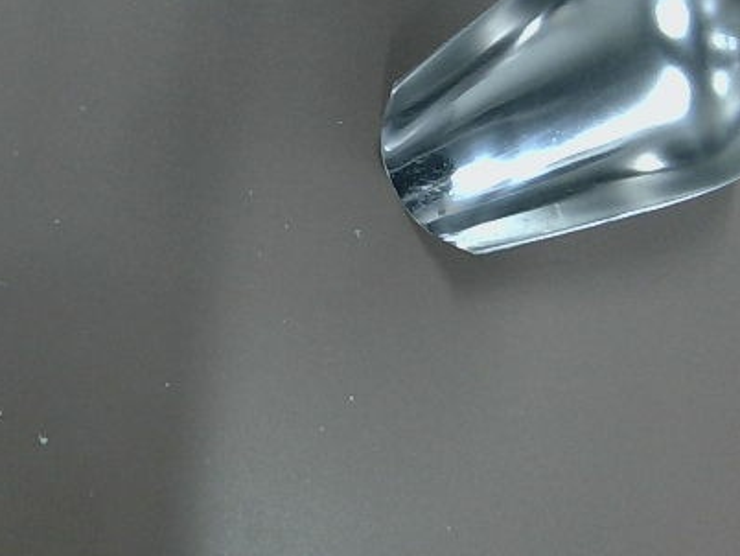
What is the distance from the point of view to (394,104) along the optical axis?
31.9 centimetres

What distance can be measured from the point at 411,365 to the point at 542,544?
85mm

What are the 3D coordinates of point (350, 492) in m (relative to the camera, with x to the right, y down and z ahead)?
(-0.008, 0.082, 0.333)

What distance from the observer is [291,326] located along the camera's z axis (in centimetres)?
32.7

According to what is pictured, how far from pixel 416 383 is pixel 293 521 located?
7.1 cm

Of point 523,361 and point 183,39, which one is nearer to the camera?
point 183,39

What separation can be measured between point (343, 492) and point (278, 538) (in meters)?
0.030

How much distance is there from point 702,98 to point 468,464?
0.160 metres

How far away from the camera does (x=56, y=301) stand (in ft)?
1.039

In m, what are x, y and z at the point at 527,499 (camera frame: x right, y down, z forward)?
(0.060, 0.085, 0.341)

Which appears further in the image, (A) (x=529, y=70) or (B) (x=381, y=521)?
(B) (x=381, y=521)

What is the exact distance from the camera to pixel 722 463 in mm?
349

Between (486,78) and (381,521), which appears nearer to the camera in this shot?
(486,78)

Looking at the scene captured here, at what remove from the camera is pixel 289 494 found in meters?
0.331

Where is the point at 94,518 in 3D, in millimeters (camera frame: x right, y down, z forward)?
(-105, 91, 323)

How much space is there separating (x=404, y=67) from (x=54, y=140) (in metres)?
0.138

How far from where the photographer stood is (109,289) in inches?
12.54

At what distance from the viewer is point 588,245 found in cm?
33.9

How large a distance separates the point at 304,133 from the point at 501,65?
77mm

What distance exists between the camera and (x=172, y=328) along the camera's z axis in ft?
1.057

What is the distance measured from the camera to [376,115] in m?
0.327
